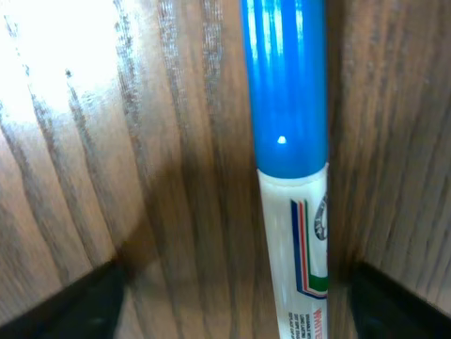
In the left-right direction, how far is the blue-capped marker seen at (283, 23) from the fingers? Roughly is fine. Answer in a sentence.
Measured left/right from the fingertips, the blue-capped marker sits 9 mm to the right.
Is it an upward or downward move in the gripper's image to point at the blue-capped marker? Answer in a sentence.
Judging by the wrist camera, the tool tip reaches alignment with the blue-capped marker by moving up.
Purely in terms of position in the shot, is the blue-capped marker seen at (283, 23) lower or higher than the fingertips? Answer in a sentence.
In the shot, the blue-capped marker seen at (283, 23) appears higher than the fingertips.
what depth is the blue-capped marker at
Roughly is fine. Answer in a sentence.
In camera coordinates, the blue-capped marker has a depth of 51 mm.
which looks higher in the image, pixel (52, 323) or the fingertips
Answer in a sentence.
The fingertips are higher in the image.
